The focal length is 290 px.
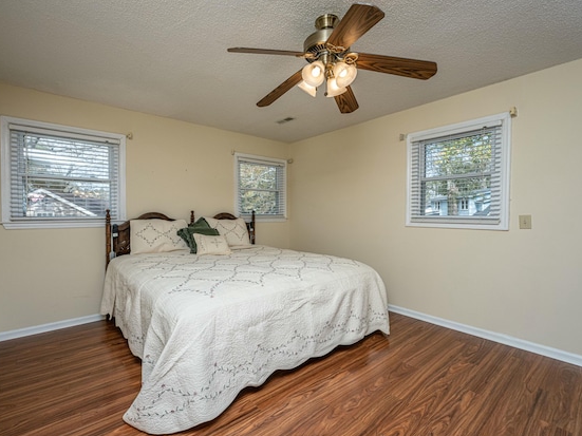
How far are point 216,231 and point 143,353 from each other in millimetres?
1791

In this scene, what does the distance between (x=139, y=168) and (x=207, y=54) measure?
1755 mm

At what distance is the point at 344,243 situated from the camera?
4.01 metres

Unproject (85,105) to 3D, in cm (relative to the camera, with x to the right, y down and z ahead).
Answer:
(-218, -120, 291)

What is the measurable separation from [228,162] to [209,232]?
4.00ft

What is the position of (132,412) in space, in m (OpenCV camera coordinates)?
(-0.86, 1.05, 1.50)

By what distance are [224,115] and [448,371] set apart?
3.33 meters

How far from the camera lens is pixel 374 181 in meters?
3.65

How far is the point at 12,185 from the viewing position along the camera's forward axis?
2529 mm

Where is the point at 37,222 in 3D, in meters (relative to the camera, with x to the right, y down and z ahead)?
(-2.47, 0.04, 2.64)

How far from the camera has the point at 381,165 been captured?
3.57 metres

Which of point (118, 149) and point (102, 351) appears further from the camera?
point (118, 149)

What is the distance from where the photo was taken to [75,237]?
2.86 m

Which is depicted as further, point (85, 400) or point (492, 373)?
point (492, 373)

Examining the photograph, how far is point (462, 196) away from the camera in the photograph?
9.90ft

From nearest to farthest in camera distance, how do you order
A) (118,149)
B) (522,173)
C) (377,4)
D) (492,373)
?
1. (377,4)
2. (492,373)
3. (522,173)
4. (118,149)

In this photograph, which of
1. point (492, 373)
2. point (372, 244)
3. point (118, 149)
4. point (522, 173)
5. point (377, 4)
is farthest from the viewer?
point (372, 244)

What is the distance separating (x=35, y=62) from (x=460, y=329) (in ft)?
14.6

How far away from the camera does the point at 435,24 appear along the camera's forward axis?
6.17 ft

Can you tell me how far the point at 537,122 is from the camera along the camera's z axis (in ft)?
8.33

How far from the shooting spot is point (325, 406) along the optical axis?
1.74m

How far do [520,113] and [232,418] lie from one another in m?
3.24
